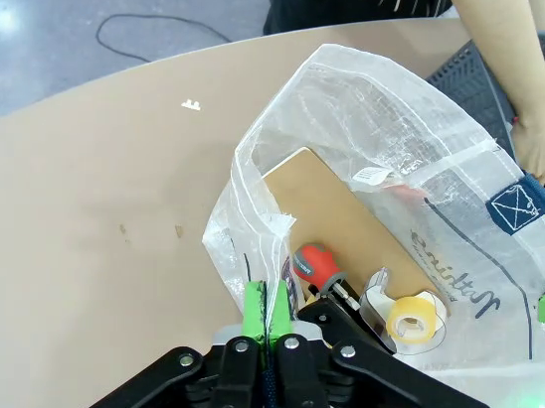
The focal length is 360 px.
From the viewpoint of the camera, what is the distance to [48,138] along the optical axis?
345 millimetres

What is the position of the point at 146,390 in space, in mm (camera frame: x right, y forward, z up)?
(-35, 86, -51)

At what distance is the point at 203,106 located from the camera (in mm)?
379

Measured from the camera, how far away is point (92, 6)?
4.010 feet

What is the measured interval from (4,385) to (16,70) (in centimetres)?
135.3

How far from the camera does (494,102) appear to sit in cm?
30.8

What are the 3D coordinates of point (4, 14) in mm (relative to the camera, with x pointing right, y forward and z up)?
(-1232, 1150, 869)

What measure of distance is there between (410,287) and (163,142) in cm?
28.1

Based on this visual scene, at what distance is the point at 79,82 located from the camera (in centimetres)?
118.9

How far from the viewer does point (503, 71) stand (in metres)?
0.302

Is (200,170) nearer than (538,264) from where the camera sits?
No

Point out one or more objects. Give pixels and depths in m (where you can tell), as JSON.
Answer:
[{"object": "screwdriver", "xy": [314, 265], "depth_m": 0.271}, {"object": "flat brown card", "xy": [329, 209]}]

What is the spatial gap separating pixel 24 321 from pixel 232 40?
1.252m

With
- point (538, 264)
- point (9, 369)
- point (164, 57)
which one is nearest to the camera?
point (538, 264)

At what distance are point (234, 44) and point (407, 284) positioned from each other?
1.045ft

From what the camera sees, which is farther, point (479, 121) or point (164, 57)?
point (164, 57)

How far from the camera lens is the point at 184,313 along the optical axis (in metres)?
0.357

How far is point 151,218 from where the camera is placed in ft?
1.180
